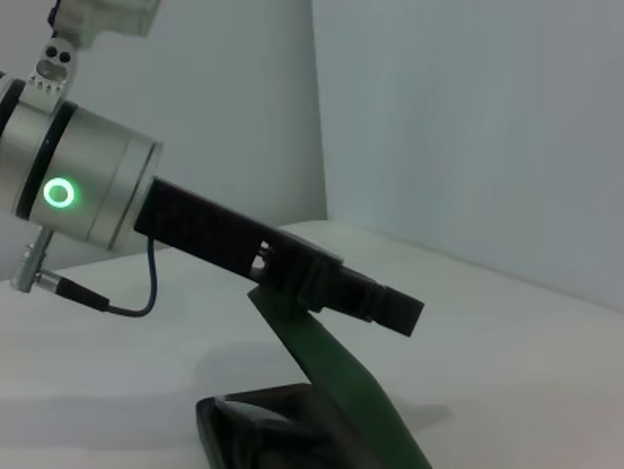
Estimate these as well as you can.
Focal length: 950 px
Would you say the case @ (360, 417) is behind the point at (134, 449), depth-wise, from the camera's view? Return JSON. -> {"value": false}
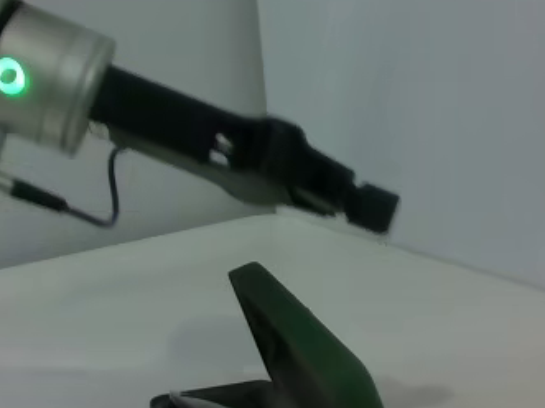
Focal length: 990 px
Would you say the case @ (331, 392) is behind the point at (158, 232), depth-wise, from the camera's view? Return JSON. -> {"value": false}
